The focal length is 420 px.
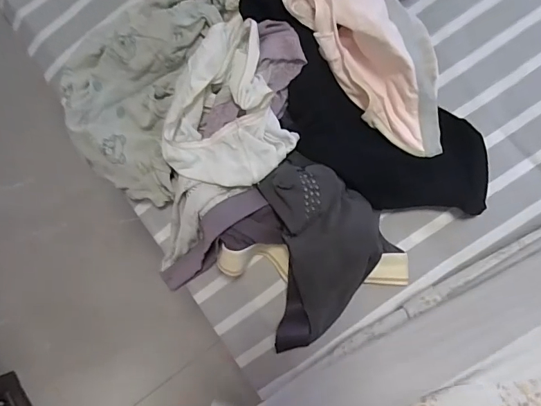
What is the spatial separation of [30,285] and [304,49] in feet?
3.070

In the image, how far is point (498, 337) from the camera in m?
0.383

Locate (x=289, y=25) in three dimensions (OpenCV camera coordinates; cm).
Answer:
(2.0, -18.2, 43.7)

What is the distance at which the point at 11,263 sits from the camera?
1049 mm

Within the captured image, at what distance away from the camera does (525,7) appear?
48.8 cm

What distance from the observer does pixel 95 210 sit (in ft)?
3.430

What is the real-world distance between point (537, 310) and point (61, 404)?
1029mm

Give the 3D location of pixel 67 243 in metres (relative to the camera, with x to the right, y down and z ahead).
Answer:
(-0.504, 0.100, 1.051)

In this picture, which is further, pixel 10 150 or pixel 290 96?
pixel 10 150

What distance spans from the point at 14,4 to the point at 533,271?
0.694 metres

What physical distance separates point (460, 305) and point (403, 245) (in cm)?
9.3

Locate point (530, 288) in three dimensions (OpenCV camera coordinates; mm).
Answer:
(236, 78, 385)

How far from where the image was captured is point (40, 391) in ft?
3.290

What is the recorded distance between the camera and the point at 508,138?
0.476 m

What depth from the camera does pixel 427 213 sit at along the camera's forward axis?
0.472m

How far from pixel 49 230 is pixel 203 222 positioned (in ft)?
2.592

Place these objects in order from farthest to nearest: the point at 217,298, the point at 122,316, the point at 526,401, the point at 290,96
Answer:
1. the point at 122,316
2. the point at 217,298
3. the point at 290,96
4. the point at 526,401

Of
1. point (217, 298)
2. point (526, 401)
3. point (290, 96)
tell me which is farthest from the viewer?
point (217, 298)

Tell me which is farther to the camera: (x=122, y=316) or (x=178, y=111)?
(x=122, y=316)

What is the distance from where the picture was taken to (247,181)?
42.6 centimetres

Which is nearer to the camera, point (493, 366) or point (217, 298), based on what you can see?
point (493, 366)

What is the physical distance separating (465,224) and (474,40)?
0.694 feet

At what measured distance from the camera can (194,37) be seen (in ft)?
1.528
